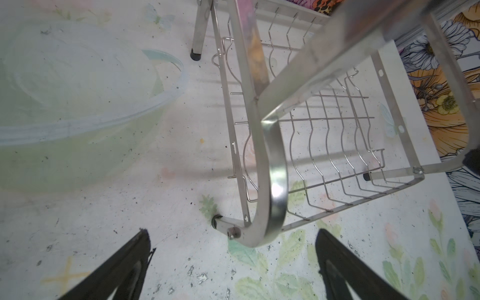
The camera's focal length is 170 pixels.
Estimate how much forward motion is left before the fingertips draw even with the dish rack at (320, 163). (in inches) No need to be exact. 8
Left or right of the gripper: the dish rack at (320, 163)? right
